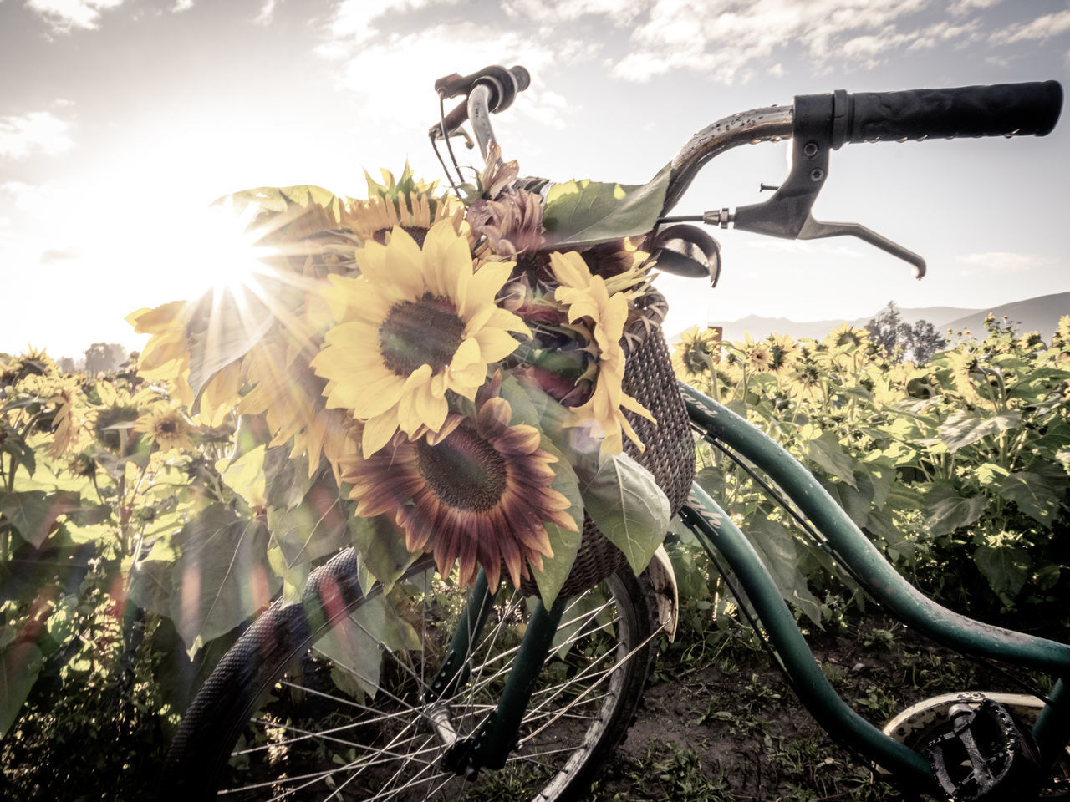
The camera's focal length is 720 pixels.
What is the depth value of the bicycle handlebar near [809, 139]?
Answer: 0.487 m
